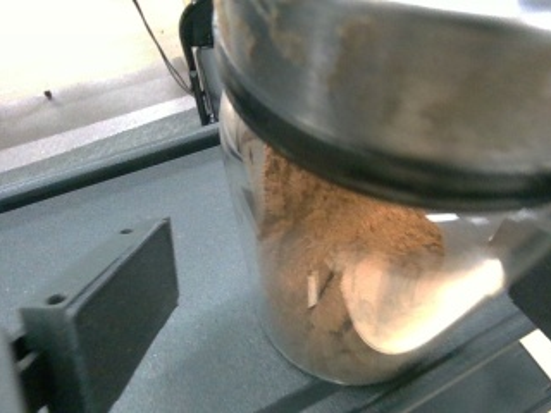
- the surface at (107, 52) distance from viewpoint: 155 cm.
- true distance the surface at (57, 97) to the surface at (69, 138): 28 cm.
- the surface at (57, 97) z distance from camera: 166 cm.
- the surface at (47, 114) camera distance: 159 cm.
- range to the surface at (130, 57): 160 cm.
